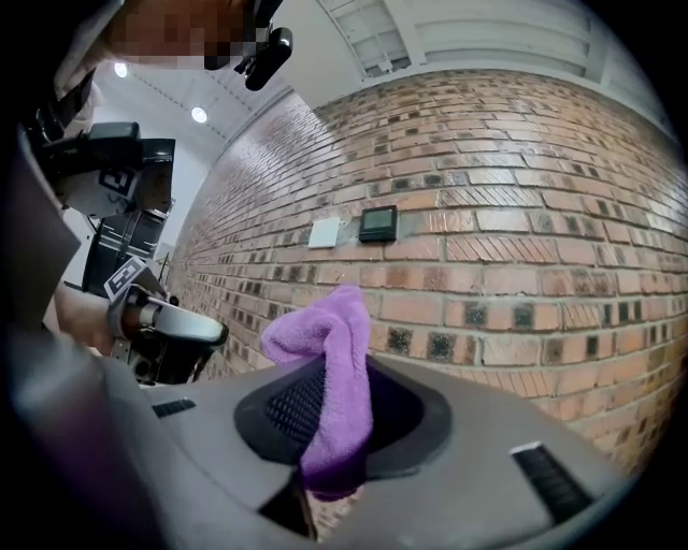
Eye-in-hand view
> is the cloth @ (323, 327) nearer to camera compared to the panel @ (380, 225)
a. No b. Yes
b. Yes
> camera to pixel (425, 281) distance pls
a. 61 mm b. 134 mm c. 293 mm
c. 293 mm
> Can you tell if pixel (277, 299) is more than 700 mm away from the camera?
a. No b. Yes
a. No
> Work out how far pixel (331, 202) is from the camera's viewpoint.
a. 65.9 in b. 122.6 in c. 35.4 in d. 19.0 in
d. 19.0 in
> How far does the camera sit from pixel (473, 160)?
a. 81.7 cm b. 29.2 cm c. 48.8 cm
b. 29.2 cm
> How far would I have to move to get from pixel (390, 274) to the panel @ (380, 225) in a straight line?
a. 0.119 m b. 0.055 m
a. 0.119 m
